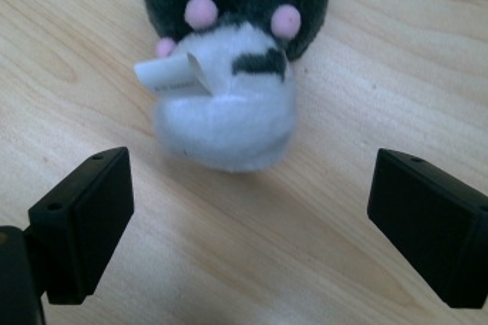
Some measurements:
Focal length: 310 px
If this photo were flipped left to right, would the plush toy appear to the left or right of the white tag near <171, 76>?
1) right 2) left
Answer: 2)
Trimming the image upward from its lower edge, which of the white tag near <171, 76> or the plush toy is the last to be trimmed off?
1) the plush toy 2) the white tag
Answer: 1)
If this image were a map with north pointing down, which of the white tag near <171, 76> or the plush toy would lie further north?
1) the plush toy 2) the white tag
Answer: 2)
Cropping steadily from the left border, which object starts losing pixels first: the plush toy or the white tag near <171, 76>?
1) the white tag 2) the plush toy
Answer: 1)
